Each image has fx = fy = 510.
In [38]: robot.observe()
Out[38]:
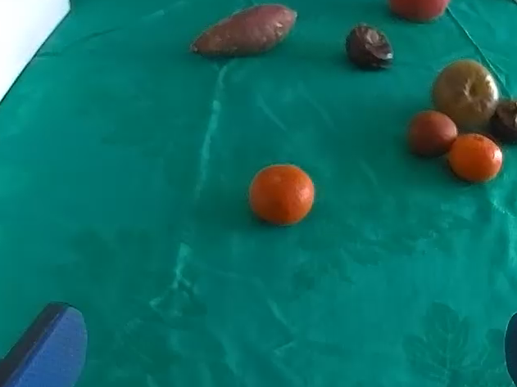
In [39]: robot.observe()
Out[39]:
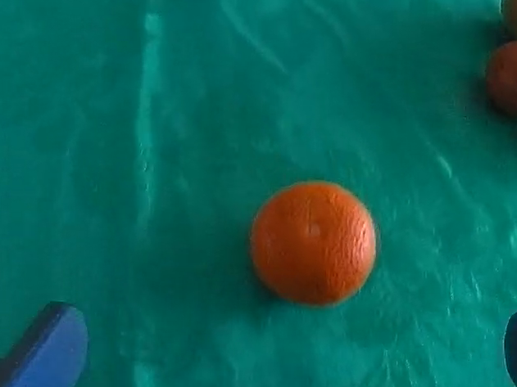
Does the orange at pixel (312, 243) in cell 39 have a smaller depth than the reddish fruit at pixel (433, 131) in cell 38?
Yes
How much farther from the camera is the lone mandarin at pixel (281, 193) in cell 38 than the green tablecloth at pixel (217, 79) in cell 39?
8.0 centimeters
